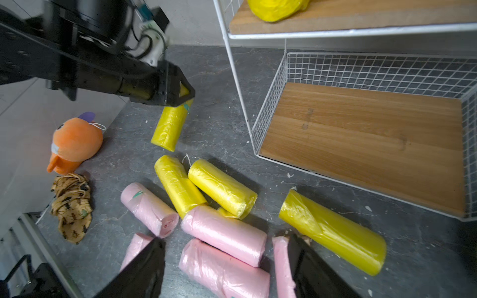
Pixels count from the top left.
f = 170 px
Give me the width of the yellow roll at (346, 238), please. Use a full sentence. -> The yellow roll at (346, 238) is roughly 4.6 centimetres across.
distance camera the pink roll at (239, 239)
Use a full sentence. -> Looking through the camera, the pink roll at (239, 239) is about 25.5 centimetres away.
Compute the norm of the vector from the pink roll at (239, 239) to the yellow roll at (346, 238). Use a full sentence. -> As the crow flies, the pink roll at (239, 239) to the yellow roll at (346, 238) is 14.6 centimetres.
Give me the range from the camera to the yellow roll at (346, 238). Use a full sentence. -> The camera's distance to the yellow roll at (346, 238) comes out to 22.0 centimetres.
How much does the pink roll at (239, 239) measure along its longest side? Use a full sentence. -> Tip to tip, the pink roll at (239, 239) measures about 13.6 centimetres.
